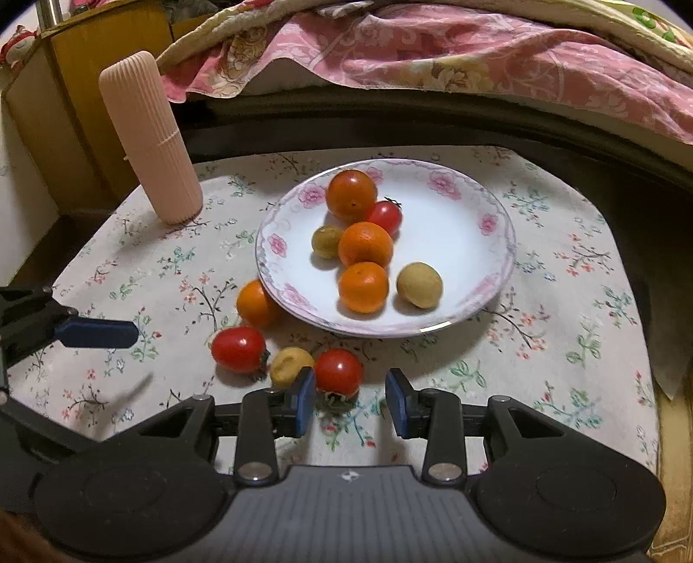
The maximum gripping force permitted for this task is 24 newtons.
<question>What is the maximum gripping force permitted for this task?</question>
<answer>The maximum permitted gripping force is 24 newtons.</answer>
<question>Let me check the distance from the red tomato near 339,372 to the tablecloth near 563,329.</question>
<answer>approx 15.1 centimeters</answer>
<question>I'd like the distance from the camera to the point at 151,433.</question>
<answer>The depth is 6.6 centimeters.</answer>
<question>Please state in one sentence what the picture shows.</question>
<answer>The picture shows a black gripper in front of a plate and several small round fruits on a floral surface.</answer>
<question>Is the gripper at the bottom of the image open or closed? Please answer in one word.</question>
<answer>Open</answer>
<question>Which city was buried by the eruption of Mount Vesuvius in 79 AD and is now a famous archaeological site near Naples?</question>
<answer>The city was Pompeii.</answer>
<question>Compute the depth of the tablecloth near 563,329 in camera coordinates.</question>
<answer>Roughly 18.3 centimeters from the viewpoint.</answer>
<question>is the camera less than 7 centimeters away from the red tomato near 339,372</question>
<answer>No.</answer>
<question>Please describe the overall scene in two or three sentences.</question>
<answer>A white plate with a pink floral rim holds several small round fruits in orange, red and tan, and more of them lie on the floral cloth beside it. A ribbed pink cylinder stands to the left of the plate, and pink patterned fabric is draped in the background. Black gripper parts are visible in the foreground and at the left edge.</answer>
